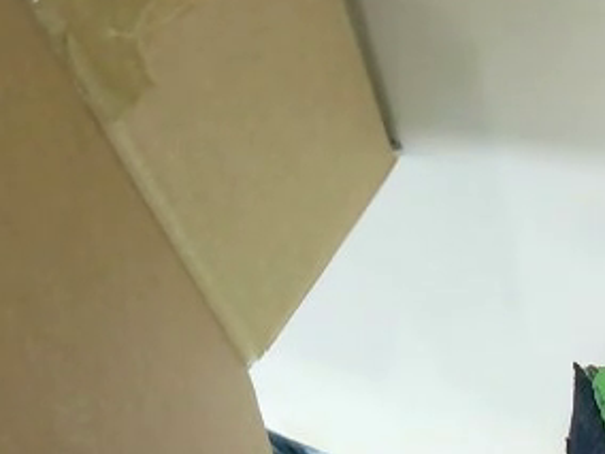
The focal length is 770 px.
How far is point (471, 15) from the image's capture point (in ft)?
0.759

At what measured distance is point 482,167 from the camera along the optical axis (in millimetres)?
279

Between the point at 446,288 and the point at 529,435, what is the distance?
0.413 feet

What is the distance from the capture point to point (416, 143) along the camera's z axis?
290 millimetres

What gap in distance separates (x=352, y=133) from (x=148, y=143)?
0.326 feet

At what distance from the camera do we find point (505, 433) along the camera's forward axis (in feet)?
1.395

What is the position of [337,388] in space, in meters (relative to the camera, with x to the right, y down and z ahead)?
(0.023, 0.108, 0.510)

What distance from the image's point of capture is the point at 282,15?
220mm

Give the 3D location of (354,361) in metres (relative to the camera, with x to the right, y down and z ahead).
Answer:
(0.031, 0.080, 0.460)

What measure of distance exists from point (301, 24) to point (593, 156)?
0.345ft

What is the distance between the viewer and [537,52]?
22.7cm

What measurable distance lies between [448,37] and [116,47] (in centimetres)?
11.8

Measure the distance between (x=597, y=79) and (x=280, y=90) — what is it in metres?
0.096

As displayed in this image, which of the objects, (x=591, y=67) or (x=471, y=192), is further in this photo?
(x=471, y=192)

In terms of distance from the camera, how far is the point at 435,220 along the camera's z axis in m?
0.318

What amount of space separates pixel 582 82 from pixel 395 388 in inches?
10.90

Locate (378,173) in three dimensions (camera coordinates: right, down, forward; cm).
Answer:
(2.8, -2.0, 28.7)

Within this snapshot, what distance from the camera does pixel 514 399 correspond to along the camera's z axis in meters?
0.391

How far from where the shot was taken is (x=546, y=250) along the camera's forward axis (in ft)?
0.959
